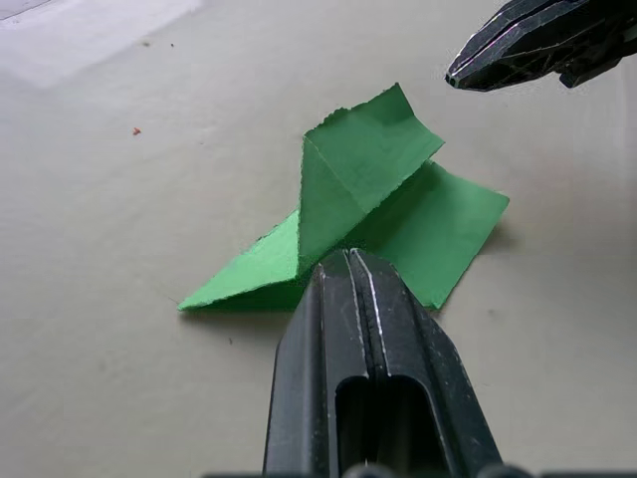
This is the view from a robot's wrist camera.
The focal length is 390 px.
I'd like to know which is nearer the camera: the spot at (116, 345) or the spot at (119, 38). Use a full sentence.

Between the spot at (116, 345) and the spot at (119, 38), the one closer to the camera is the spot at (116, 345).

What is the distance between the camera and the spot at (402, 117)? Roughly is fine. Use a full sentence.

The range from the camera to the spot at (402, 117) is 19 centimeters.

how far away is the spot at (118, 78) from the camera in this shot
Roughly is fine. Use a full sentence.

The spot at (118, 78) appears at a camera distance of 20 centimeters.

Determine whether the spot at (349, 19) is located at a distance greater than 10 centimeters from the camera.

yep

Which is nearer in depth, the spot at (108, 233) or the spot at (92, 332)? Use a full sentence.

Between the spot at (108, 233) and the spot at (92, 332), the one that comes first in depth is the spot at (92, 332).

